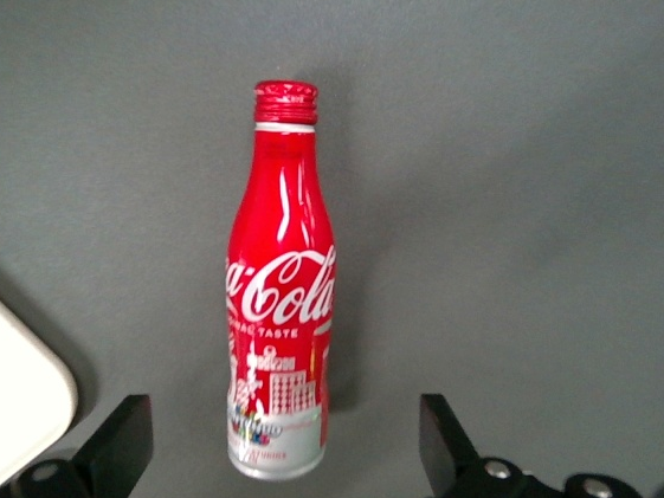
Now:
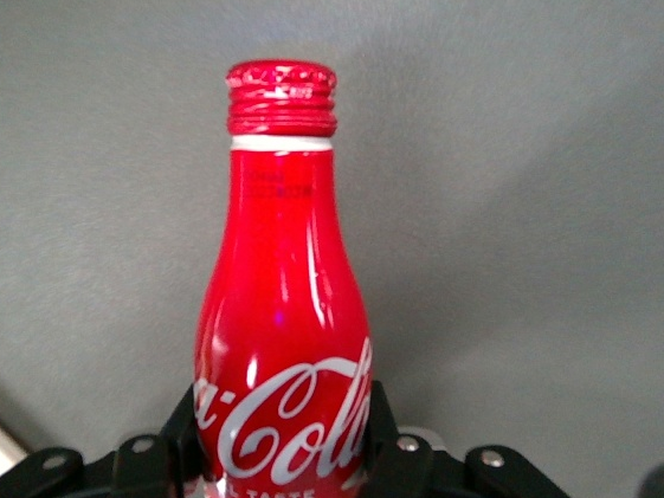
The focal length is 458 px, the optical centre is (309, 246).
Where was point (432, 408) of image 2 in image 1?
[370, 309]
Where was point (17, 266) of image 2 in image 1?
[46, 198]
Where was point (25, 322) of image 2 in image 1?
[52, 243]
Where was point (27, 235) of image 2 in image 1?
[55, 173]
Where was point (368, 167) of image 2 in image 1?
[321, 122]
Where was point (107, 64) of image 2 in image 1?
[121, 39]
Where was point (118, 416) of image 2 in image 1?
[126, 320]
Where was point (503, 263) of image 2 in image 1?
[421, 196]
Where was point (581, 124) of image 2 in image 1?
[476, 93]
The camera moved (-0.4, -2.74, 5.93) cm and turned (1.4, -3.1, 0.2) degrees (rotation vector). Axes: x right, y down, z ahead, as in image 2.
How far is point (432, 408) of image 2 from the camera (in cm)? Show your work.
Same point in image 1: (370, 309)
Lens distortion: small
Corrected for the turn = (370, 309) rotated by (-1.4, 3.1, -0.2) degrees = (396, 321)
Disparity in y = 321 − 408 = -87 px
Pixels from centre = 321 − 246 = 75 px
Depth = (focal length × move down − pixels from centre × move ahead) ÷ disparity = (458 × (-2.74) − 75 × 5.93) ÷ (-87) = (-1254.92 − 444.75) ÷ (-87) = -1699.67 ÷ (-87) = 19.5 cm
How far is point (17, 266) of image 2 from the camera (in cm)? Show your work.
Same point in image 1: (46, 198)
Lens distortion: small
Corrected for the turn = (46, 198) rotated by (-1.4, 3.1, -0.2) degrees = (78, 211)
Disparity in x = 78 − 17 = 61 px
Pixels from centre = 78 − 309 = -231 px
Depth = (focal length × move right − pixels from centre × move ahead) ÷ disparity = (458 × (-0.4) − (-231) × 5.93) ÷ 61 = (-183.2 − (-1369.83)) ÷ 61 = 1186.63 ÷ 61 = 19.5 cm
